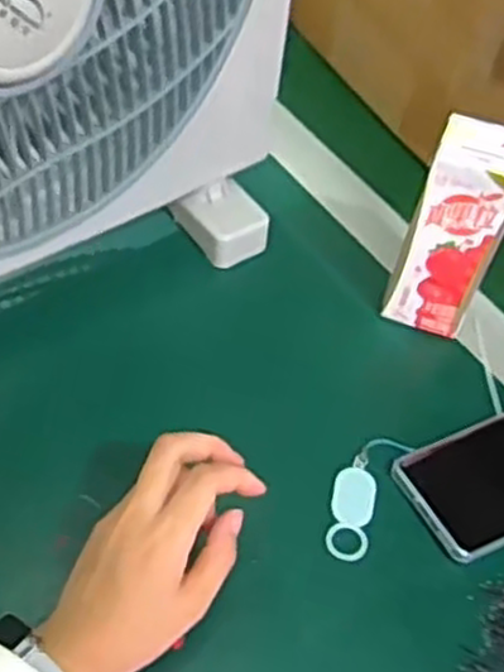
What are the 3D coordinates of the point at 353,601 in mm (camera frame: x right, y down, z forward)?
(57, 150, 494)

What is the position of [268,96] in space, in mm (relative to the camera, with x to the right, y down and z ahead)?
(8, -148, 601)

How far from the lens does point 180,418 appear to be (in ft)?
1.894

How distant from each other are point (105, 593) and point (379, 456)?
0.669ft

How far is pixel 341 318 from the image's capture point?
2.040ft

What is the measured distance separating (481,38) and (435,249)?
15.8cm

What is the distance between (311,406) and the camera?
0.577 m

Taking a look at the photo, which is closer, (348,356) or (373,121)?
(348,356)

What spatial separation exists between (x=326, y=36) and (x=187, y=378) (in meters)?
0.334

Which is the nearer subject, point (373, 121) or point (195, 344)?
point (195, 344)

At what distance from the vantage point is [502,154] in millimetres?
522

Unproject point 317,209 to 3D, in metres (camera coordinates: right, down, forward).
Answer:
(0.045, -0.087, 0.670)

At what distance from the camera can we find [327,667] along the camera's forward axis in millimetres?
470

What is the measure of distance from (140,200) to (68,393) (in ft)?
0.434

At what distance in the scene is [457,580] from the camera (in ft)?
1.654

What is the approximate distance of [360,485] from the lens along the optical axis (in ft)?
1.760

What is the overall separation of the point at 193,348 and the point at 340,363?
0.098 metres

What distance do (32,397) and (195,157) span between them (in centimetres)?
18.6

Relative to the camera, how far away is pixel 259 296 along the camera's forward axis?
63.0 centimetres

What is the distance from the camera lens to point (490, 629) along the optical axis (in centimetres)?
48.6
